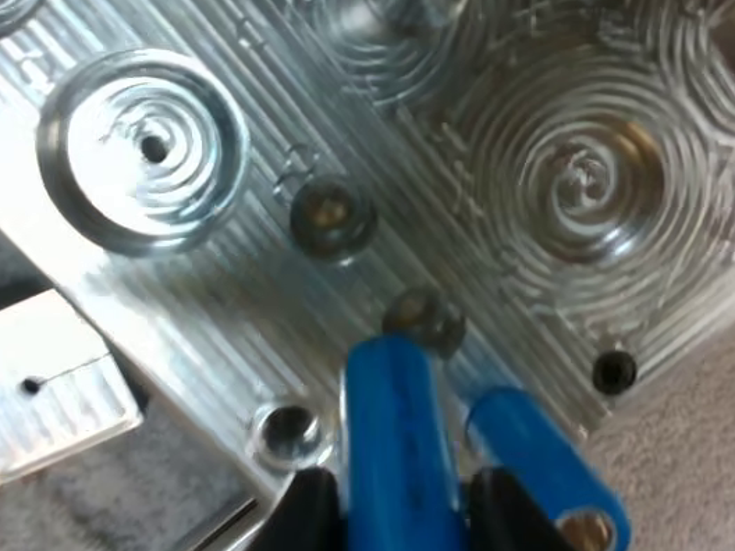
Q1. Which one is more in the foreground, the spot at pixel 595,529 or the spot at pixel 397,487?
A1. That's the spot at pixel 397,487.

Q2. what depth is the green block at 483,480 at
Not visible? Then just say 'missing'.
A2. missing

